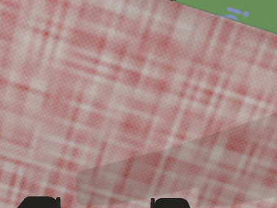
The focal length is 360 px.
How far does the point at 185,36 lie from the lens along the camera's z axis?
3.92 inches

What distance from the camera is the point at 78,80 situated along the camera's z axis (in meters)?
0.103

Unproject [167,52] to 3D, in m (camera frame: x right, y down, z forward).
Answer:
(0.008, -0.015, 0.101)

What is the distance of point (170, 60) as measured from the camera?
4.00 inches

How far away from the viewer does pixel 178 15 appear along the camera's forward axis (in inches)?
3.86

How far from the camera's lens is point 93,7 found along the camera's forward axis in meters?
0.098

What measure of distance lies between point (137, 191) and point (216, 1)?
6.2 cm

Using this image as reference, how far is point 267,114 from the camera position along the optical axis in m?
0.106

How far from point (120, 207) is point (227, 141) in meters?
0.040

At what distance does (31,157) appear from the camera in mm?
110

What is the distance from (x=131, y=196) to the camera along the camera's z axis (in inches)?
4.47

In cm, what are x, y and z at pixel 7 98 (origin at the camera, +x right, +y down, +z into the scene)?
(-3.8, -0.1, 10.5)

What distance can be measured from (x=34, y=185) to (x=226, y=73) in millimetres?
68

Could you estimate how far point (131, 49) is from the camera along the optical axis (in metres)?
0.101

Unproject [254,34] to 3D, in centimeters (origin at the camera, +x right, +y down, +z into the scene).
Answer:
(3.3, -2.0, 9.9)
